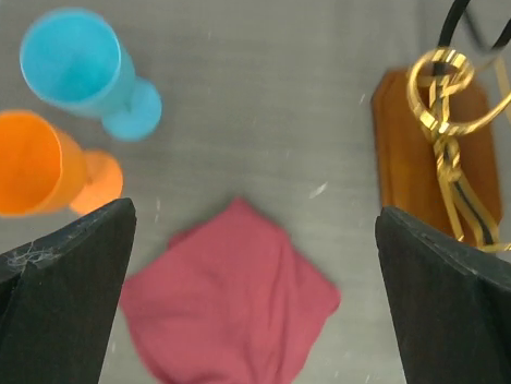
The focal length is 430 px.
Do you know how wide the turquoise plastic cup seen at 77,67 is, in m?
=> Roughly 0.075 meters.
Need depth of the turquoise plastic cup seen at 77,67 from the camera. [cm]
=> Around 39.5 centimeters.
